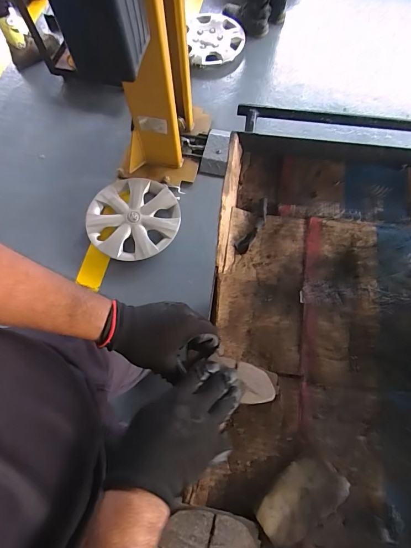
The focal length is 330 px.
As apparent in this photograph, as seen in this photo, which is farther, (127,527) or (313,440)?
(313,440)

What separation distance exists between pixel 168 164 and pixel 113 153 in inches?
11.52

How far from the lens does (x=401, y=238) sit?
22.76 inches

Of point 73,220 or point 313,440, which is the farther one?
point 73,220

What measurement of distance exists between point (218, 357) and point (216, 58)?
2.22 meters

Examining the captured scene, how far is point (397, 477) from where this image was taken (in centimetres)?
44.0

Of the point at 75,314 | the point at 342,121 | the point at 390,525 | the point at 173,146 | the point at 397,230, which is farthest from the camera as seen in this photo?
the point at 173,146

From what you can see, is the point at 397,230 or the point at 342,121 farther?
the point at 342,121

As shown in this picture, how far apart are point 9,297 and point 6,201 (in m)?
1.59

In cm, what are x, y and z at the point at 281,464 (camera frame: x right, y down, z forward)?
(10.0, 25.1, 44.1)

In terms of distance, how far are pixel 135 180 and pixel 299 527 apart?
1.45 metres

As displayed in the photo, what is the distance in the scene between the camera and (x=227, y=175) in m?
0.56

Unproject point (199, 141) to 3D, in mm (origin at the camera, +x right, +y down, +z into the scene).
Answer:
(-31, -700, 1768)

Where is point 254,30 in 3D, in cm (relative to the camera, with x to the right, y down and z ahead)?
(34.7, -170.9, 234.6)

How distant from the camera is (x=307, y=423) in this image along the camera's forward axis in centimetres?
46.2

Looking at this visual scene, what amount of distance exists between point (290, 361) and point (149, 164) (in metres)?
1.40

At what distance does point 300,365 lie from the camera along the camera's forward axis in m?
0.49

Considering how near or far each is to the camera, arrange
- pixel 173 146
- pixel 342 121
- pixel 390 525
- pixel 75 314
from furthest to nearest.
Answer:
1. pixel 173 146
2. pixel 342 121
3. pixel 390 525
4. pixel 75 314

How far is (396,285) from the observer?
21.18 inches

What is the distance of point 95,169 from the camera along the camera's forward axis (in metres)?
1.66

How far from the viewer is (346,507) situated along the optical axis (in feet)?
1.39

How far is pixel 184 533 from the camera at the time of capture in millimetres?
371

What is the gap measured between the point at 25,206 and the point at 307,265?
1532 mm
